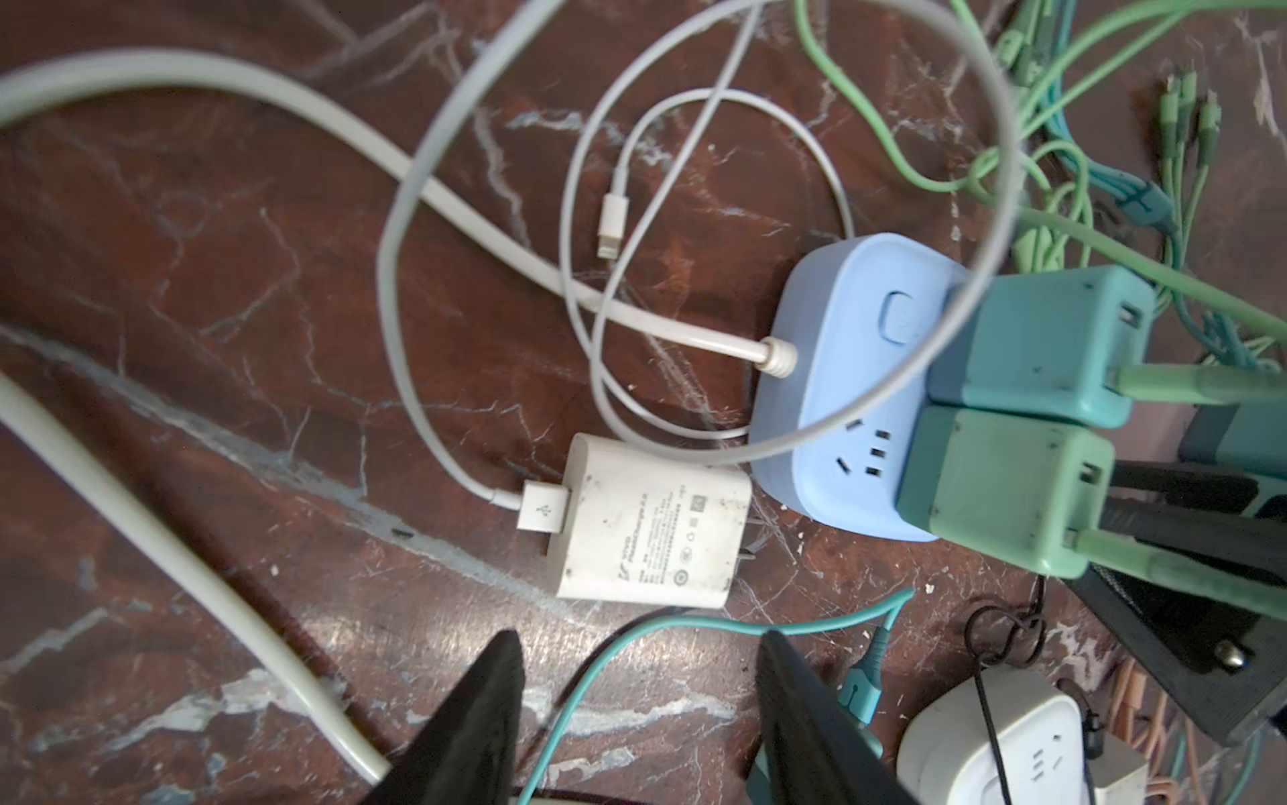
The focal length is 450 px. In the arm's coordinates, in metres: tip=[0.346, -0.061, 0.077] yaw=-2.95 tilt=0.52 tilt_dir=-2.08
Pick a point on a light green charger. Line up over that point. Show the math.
Light green charger: pixel (1003, 488)
Going straight down, the gripper lands at: (585, 571)
Error right in the image ≈ 0.120 m
Error up in the image ≈ 0.023 m
Image right, in the arm's axes = (cos(yaw), sin(yaw)) = (cos(-2.95), sin(-2.95)) = (-0.982, -0.190)
Image up, in the arm's axes = (-sin(yaw), cos(yaw)) = (0.190, -0.982)
Move = error right · image right + error up · image up = 0.120 · (-0.982, -0.190) + 0.023 · (0.190, -0.982) = (-0.113, -0.045) m
Goal = tip + move = (0.346, -0.061) + (-0.113, -0.045) = (0.233, -0.106) m
Length of the move = √((-0.113)² + (-0.045)²) = 0.122 m
Lined up already (within 0.02 m)? 0.122 ≥ 0.02, so no
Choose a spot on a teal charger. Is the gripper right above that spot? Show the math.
Teal charger: pixel (1056, 328)
Going straight down, the gripper lands at: (585, 571)
Error right in the image ≈ 0.130 m
Error up in the image ≈ 0.066 m
Image right, in the arm's axes = (cos(yaw), sin(yaw)) = (cos(-2.95), sin(-2.95)) = (-0.982, -0.190)
Image up, in the arm's axes = (-sin(yaw), cos(yaw)) = (0.190, -0.982)
Move = error right · image right + error up · image up = 0.130 · (-0.982, -0.190) + 0.066 · (0.190, -0.982) = (-0.115, -0.090) m
Goal = tip + move = (0.346, -0.061) + (-0.115, -0.090) = (0.231, -0.151) m
Length of the move = √((-0.115)² + (-0.090)²) = 0.146 m
Lined up (within 0.02 m)? 0.146 ≥ 0.02, so no
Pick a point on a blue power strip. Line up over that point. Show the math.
Blue power strip: pixel (865, 294)
Going straight down, the gripper lands at: (585, 571)
Error right in the image ≈ 0.094 m
Error up in the image ≈ 0.079 m
Image right, in the arm's axes = (cos(yaw), sin(yaw)) = (cos(-2.95), sin(-2.95)) = (-0.982, -0.190)
Image up, in the arm's axes = (-sin(yaw), cos(yaw)) = (0.190, -0.982)
Move = error right · image right + error up · image up = 0.094 · (-0.982, -0.190) + 0.079 · (0.190, -0.982) = (-0.077, -0.095) m
Goal = tip + move = (0.346, -0.061) + (-0.077, -0.095) = (0.269, -0.156) m
Length of the move = √((-0.077)² + (-0.095)²) = 0.122 m
Lined up already (within 0.02 m)? 0.122 ≥ 0.02, so no
